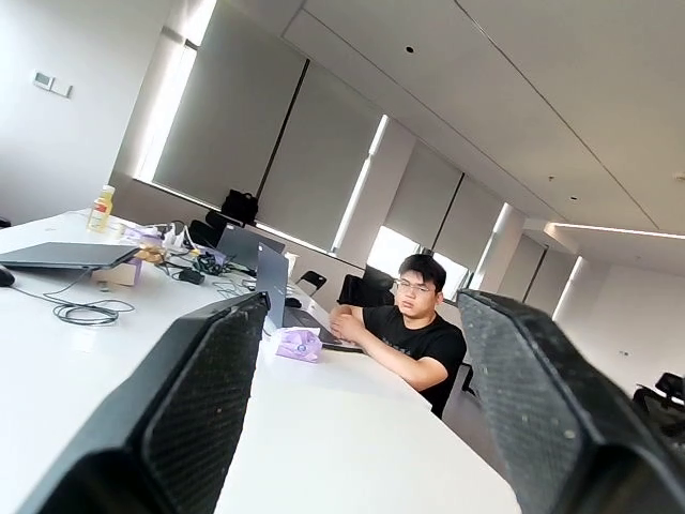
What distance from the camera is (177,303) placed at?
70.9 cm

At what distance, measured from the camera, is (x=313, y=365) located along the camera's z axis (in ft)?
2.40

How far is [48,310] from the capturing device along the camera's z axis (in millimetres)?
485

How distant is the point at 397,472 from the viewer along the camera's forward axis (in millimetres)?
503

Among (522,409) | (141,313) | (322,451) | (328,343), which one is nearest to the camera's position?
(522,409)

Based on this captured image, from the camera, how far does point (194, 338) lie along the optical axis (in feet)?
0.21

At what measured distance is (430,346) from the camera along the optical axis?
1019 mm

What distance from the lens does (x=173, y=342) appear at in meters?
0.07

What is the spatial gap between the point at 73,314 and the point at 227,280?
1.787 ft

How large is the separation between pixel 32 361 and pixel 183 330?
18.36 inches

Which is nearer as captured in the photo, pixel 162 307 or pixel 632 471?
pixel 632 471

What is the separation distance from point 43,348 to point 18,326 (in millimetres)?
58

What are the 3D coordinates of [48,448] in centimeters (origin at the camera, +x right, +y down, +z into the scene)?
(-27.9, 15.5, 29.3)

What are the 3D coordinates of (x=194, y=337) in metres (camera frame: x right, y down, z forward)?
(-0.032, 0.012, 0.066)

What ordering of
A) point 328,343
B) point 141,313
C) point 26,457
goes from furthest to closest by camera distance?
point 328,343
point 141,313
point 26,457

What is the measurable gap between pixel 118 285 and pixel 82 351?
0.27 metres

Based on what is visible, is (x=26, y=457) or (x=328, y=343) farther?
(x=328, y=343)

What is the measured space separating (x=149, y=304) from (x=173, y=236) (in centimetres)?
63.3

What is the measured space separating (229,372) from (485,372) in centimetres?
6.1

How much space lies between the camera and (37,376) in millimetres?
362

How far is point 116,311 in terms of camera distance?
570mm

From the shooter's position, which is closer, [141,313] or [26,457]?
[26,457]

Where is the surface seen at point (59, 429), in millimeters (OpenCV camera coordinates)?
(-288, 148, 315)
